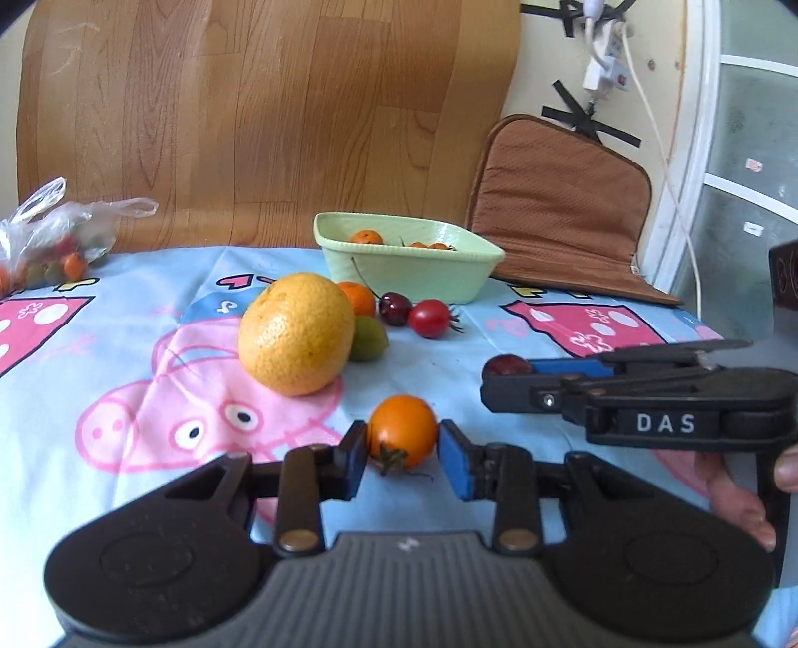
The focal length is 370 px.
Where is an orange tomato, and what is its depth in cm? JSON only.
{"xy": [403, 426], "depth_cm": 14.0}
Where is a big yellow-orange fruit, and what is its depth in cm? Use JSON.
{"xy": [298, 329], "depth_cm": 17.3}
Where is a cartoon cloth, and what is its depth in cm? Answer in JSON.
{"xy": [125, 386], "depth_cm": 17.3}
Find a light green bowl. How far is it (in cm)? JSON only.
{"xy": [447, 275], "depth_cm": 31.6}
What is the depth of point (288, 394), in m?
0.193
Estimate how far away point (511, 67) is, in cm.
39.3
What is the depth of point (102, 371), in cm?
17.7
